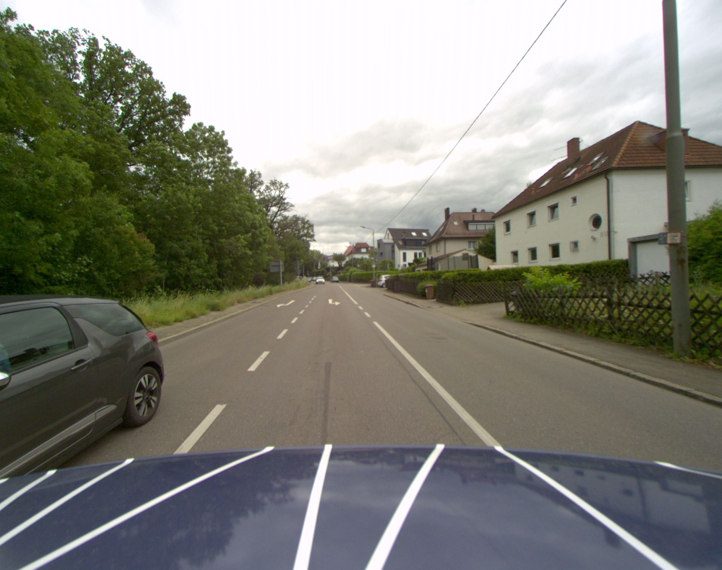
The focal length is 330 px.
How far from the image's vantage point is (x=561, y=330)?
9039 mm

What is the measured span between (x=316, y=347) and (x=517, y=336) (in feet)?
17.3

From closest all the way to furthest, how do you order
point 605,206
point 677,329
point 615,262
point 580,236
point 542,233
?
1. point 677,329
2. point 615,262
3. point 605,206
4. point 580,236
5. point 542,233

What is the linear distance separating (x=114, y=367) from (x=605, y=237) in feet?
80.4

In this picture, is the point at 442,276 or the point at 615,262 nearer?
the point at 615,262

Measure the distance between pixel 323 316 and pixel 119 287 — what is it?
10175 millimetres

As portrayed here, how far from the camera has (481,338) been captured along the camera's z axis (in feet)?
29.9

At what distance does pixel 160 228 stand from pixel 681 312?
23.5 meters

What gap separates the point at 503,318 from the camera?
497 inches

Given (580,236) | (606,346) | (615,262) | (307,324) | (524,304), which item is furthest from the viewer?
(580,236)

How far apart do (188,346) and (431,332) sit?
6.81 meters

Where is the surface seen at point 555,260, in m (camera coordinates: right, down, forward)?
(13.71, -1.75, 25.19)

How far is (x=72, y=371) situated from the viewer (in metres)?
2.48

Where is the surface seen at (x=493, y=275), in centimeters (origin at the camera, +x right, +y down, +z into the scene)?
(631, -49, 1688)

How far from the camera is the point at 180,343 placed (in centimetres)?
851

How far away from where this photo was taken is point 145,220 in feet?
71.7

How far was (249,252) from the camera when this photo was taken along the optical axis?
2935 centimetres

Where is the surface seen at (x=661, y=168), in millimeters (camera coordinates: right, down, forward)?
(16545, -6519, 20131)

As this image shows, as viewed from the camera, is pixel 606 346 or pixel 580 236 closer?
pixel 606 346

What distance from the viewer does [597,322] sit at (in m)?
7.88

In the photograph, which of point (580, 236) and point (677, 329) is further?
point (580, 236)

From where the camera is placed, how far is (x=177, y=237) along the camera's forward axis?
22.5m

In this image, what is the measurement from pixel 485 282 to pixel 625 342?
965 centimetres
